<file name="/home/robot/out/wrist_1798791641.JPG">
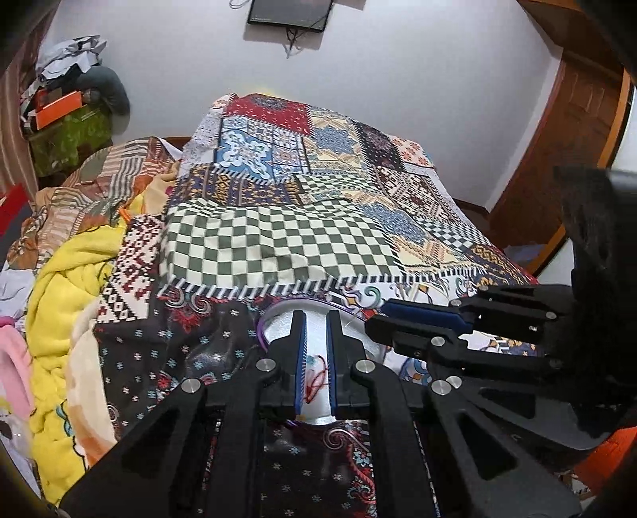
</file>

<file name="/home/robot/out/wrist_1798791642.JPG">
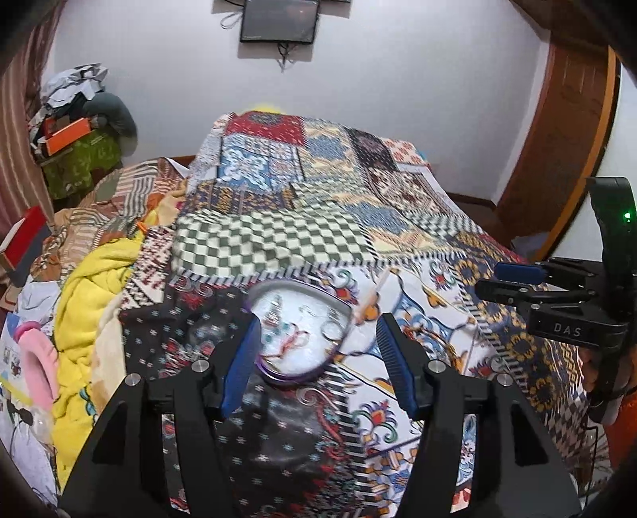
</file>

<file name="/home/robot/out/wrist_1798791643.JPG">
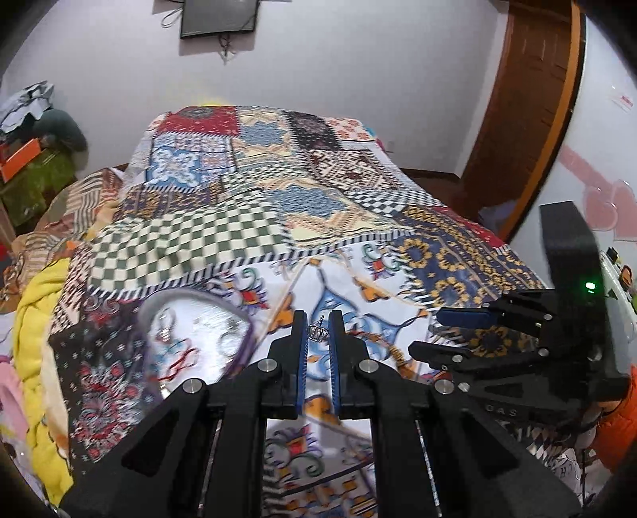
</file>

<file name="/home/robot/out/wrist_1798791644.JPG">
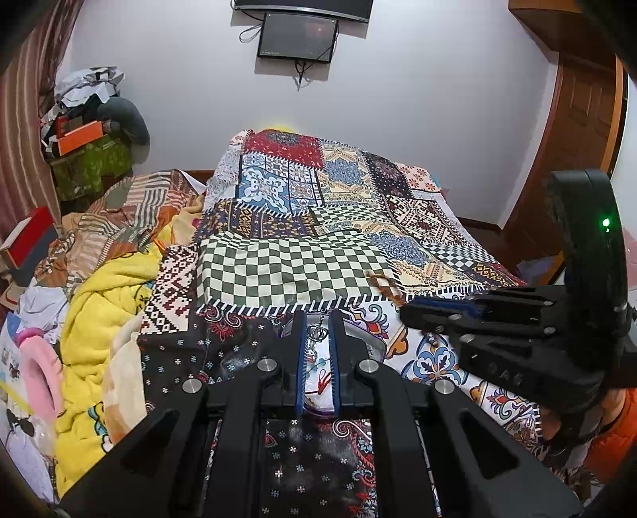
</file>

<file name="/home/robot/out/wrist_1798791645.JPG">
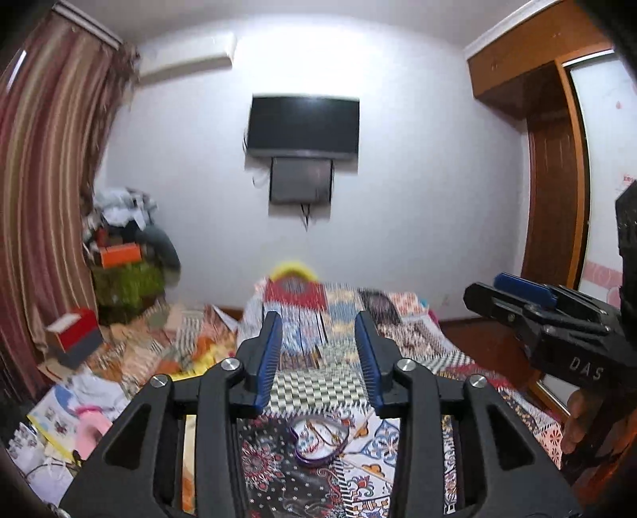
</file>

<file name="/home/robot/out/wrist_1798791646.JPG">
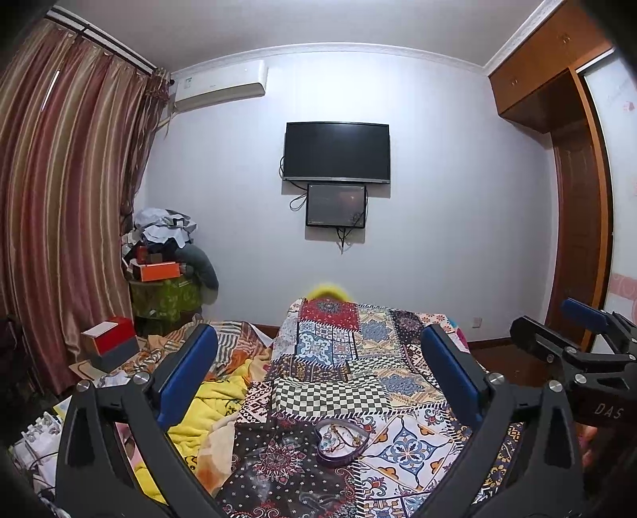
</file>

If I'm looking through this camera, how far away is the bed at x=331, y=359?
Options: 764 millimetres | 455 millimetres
764 millimetres
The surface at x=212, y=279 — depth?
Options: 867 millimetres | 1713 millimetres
1713 millimetres
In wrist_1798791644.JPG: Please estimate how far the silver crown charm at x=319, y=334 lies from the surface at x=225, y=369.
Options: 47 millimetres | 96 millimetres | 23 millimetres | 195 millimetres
96 millimetres
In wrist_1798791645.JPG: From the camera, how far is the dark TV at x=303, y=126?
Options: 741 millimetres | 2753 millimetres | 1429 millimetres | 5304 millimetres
1429 millimetres
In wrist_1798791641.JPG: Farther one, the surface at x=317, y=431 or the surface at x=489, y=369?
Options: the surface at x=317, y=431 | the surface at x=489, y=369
the surface at x=317, y=431
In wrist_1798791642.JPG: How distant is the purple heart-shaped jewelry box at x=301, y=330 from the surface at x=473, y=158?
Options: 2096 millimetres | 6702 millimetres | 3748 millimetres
2096 millimetres
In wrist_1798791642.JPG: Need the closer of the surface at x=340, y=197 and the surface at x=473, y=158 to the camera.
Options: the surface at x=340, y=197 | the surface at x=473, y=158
the surface at x=340, y=197
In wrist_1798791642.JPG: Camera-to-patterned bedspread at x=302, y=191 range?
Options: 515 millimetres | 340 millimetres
515 millimetres
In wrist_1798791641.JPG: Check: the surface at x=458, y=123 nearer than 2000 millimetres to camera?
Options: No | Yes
Yes
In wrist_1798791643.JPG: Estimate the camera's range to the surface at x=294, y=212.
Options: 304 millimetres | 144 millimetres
304 millimetres
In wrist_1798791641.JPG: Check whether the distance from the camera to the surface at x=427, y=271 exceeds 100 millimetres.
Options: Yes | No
Yes
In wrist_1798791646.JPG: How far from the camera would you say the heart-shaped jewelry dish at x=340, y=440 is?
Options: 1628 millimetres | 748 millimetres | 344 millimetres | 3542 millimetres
344 millimetres
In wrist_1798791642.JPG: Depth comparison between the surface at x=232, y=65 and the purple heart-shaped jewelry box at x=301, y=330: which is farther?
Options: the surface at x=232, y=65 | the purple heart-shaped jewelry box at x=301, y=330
the surface at x=232, y=65
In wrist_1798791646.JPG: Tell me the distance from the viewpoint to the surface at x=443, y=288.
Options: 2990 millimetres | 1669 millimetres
1669 millimetres
